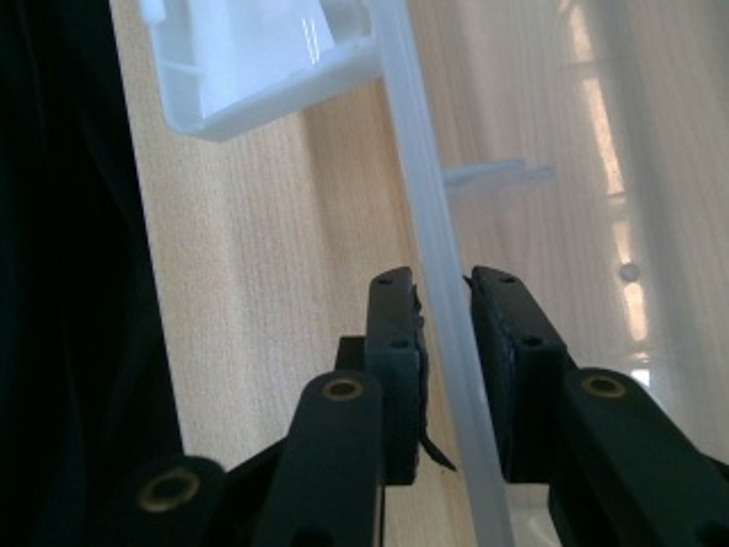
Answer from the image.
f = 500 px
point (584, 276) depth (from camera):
16.2 cm.
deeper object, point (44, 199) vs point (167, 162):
Point (44, 199).
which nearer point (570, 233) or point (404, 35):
Point (404, 35).
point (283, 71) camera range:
9.0 cm.
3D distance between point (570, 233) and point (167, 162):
13.8 cm.
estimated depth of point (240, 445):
16.6 cm.
